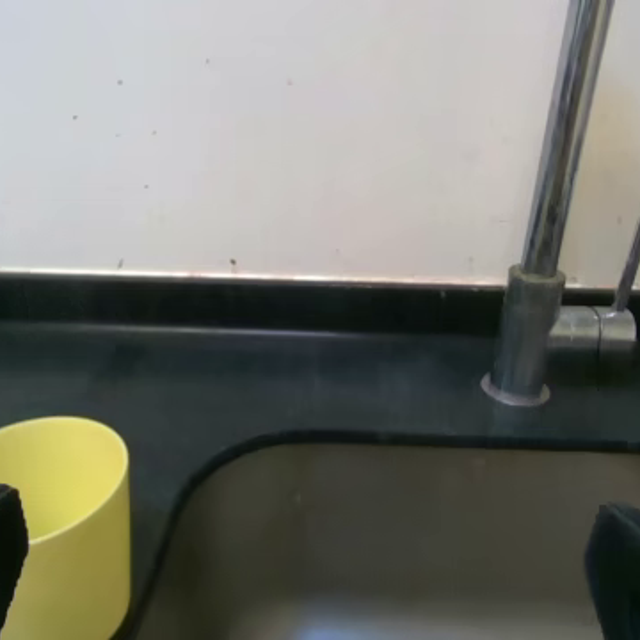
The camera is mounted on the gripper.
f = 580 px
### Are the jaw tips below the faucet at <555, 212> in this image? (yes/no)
Yes.

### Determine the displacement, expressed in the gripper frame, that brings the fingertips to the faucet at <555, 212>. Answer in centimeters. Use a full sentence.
It's 14.7 cm to the right, 3.6 cm down and 28.3 cm forward in the gripper's frame.

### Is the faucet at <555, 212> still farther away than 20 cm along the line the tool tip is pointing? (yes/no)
Yes

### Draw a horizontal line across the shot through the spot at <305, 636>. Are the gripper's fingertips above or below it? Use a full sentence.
In the shot, the gripper's fingertips are above the spot at <305, 636>.

